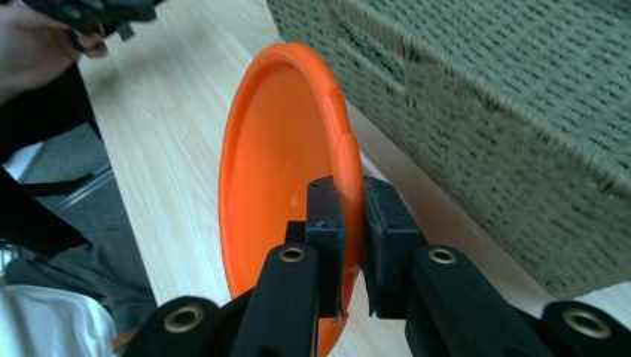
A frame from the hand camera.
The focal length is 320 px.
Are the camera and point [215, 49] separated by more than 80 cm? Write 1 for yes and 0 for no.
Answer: 0
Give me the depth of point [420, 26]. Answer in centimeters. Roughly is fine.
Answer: About 34 cm
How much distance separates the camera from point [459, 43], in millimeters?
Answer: About 318 mm
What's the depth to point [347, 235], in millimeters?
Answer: About 88 mm
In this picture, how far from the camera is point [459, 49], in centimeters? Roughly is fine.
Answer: About 31 cm
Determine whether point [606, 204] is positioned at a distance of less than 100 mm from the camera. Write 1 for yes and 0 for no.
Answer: 0
